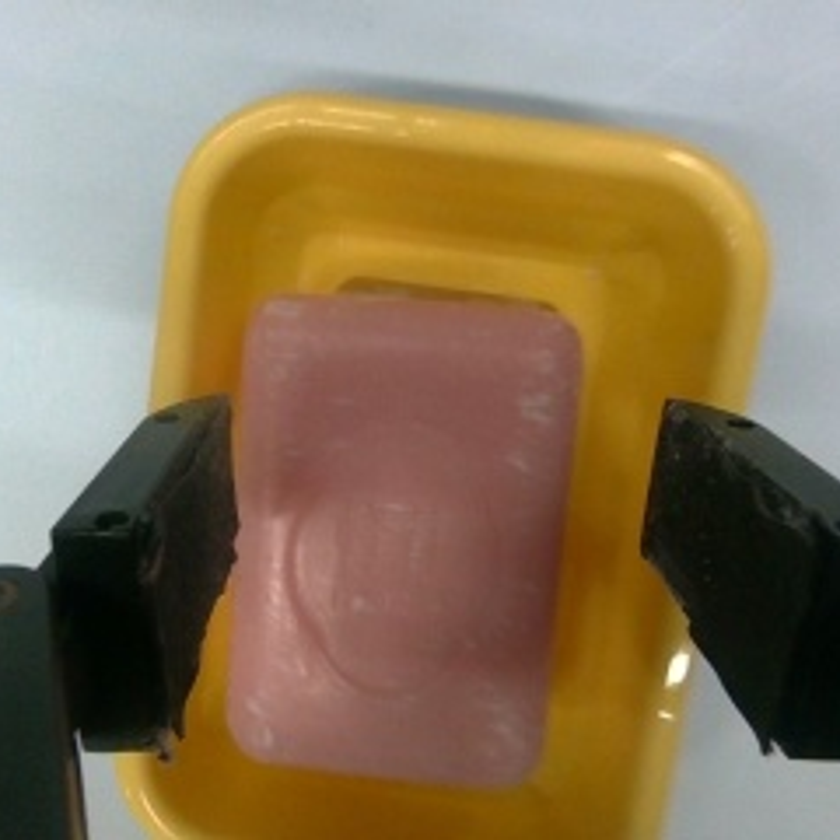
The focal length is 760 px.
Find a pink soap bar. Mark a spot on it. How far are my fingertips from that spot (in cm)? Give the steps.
Where the fingertips would meet: at (426, 463), depth ≈ 11.2 cm
Pink soap bar: at (414, 526), depth ≈ 11.4 cm
Ahead = object depth - fingertip depth = 11.4 - 11.2 = 0.2 cm
Right of the fingertips ≈ -0.2 cm
Down from the fingertips ≈ 1.0 cm
Total distance = √(ahead² + right² + down²) = √(0.2² + (-0.2)² + 1.0²) = 1.0 cm
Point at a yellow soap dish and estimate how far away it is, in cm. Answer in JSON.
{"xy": [659, 225], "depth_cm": 12.1}
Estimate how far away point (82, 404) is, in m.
0.159
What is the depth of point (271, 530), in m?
0.117
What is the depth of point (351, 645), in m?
0.117
